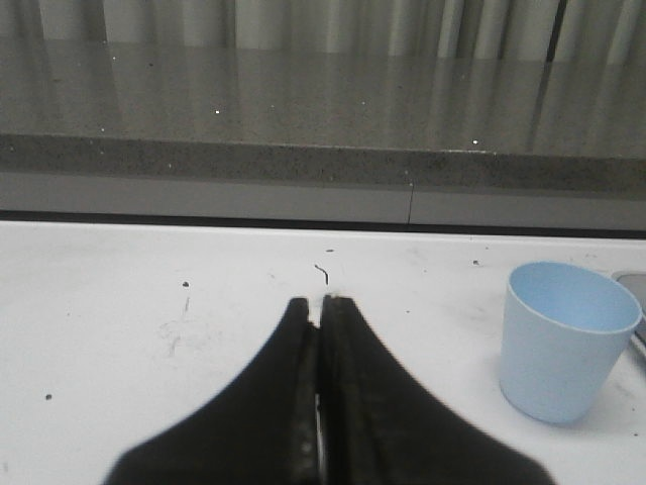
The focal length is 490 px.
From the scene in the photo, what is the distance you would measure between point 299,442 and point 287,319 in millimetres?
44

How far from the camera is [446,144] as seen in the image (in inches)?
20.61

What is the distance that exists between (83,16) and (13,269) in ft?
2.641

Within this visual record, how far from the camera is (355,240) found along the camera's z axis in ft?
1.724

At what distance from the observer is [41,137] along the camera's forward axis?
49.7 cm

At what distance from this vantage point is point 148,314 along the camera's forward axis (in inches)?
15.80

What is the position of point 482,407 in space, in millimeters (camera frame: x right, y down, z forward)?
(107, 126, 334)

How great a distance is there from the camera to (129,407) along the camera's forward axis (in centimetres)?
31.7

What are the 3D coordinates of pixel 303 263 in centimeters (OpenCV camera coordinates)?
(-2.0, 4.2, 48.3)

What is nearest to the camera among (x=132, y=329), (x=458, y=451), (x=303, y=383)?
(x=458, y=451)

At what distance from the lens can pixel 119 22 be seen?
3.448ft

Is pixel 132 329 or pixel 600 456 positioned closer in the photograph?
pixel 600 456

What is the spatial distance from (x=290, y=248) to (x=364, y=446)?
44.3 centimetres

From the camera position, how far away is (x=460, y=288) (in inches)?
17.93

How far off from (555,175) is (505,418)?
286 mm

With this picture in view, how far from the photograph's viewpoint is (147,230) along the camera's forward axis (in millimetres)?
528

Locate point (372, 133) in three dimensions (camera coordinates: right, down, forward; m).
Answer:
(0.055, -0.096, 0.549)

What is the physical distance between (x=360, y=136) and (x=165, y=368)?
0.309 metres

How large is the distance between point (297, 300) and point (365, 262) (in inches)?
14.64

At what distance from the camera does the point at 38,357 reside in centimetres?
35.4

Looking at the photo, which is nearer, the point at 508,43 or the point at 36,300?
the point at 36,300

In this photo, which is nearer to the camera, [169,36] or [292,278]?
[292,278]

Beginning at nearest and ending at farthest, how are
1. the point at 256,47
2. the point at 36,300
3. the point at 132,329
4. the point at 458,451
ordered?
1. the point at 458,451
2. the point at 132,329
3. the point at 36,300
4. the point at 256,47
